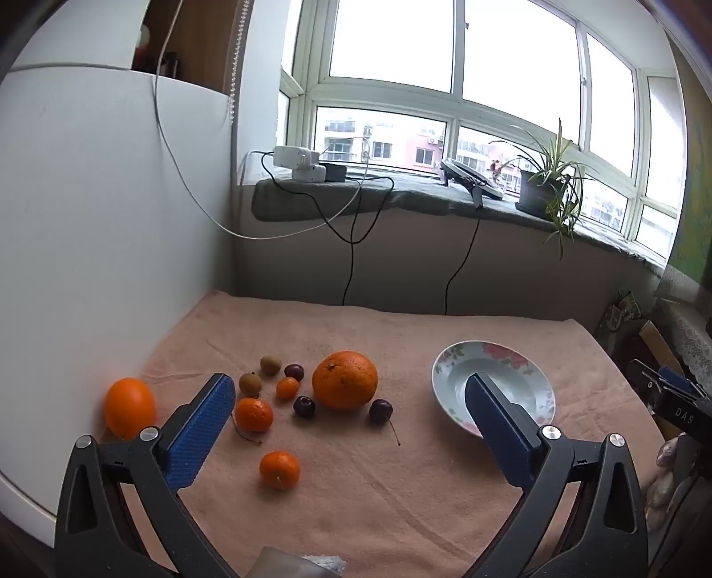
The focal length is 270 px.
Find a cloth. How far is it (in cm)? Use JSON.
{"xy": [418, 508], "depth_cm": 18.7}
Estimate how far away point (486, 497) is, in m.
0.189
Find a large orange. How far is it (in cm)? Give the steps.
Location: (345, 382)
Edges: (312, 380), (378, 380)
Apparent size = 378 - 312 = 66 px
True size ≈ 7.2 cm
Distance = focal length × true size / apparent size = 270 × 7.2 / 66 = 29.5 cm
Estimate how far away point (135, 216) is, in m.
0.250
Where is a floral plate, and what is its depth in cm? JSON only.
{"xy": [520, 380], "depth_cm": 32.0}
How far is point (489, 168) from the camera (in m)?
1.116
